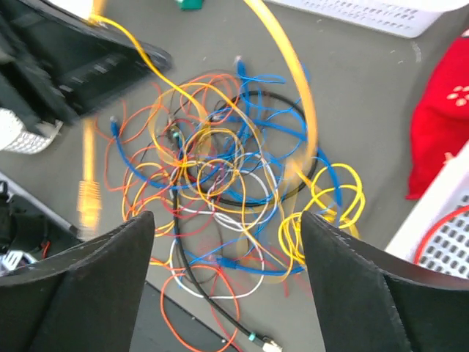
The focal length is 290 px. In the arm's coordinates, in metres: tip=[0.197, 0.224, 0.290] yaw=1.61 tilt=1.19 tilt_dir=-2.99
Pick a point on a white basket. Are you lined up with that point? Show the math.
White basket: pixel (406, 18)
Spot straight below the gripper: (280, 249)
Error right in the picture ≈ 0.188 m
Error up in the picture ≈ 0.291 m
Picture right, in the arm's axes = (cos(yaw), sin(yaw)) = (cos(1.61), sin(1.61)) = (-0.039, 0.999)
Picture up, in the arm's axes = (-sin(yaw), cos(yaw)) = (-0.999, -0.039)
Move = error right · picture right + error up · picture up = 0.188 · (-0.039, 0.999) + 0.291 · (-0.999, -0.039) = (-0.298, 0.176) m
Target = tip + move = (0.197, 0.224) + (-0.298, 0.176) = (-0.101, 0.400) m
Length of the move = √((-0.298)² + 0.176²) = 0.346 m
Lined up (within 0.02 m)? 0.346 ≥ 0.02, so no
